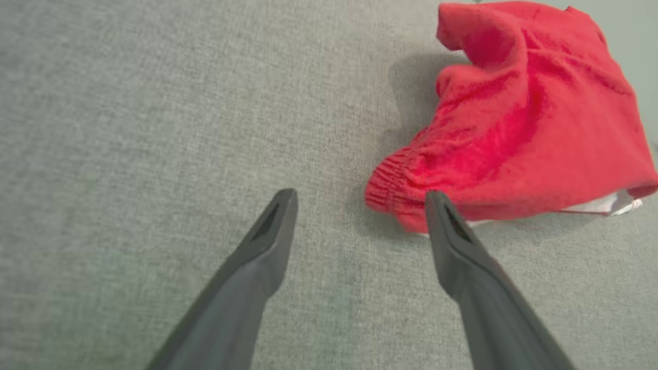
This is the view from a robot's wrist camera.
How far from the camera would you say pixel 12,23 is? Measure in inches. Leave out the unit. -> 4.5
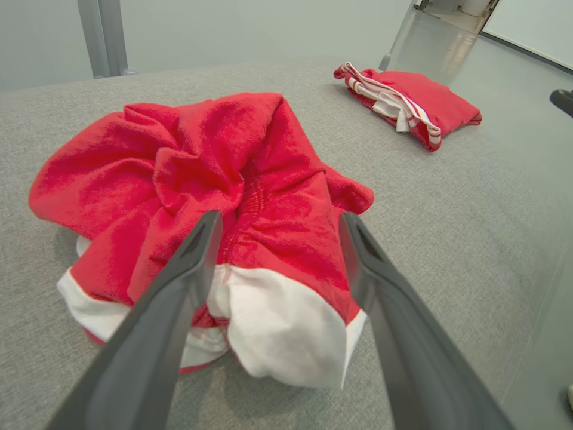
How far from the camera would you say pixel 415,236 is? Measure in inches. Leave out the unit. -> 9.8
